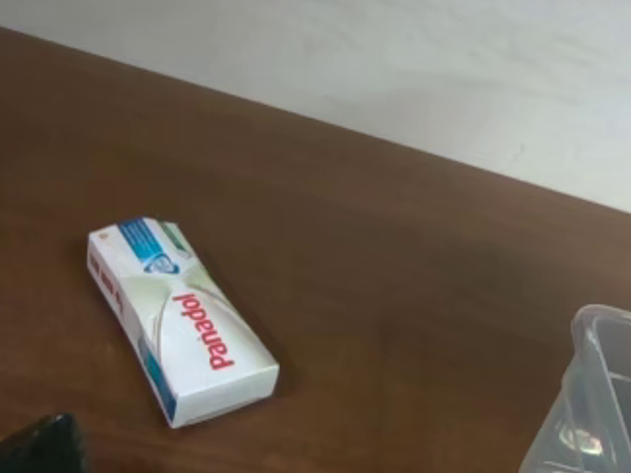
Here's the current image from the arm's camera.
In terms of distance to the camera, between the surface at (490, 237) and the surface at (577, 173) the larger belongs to the surface at (577, 173).
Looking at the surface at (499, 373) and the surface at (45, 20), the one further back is the surface at (45, 20).
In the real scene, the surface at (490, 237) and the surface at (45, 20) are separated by 18 inches, point to point.
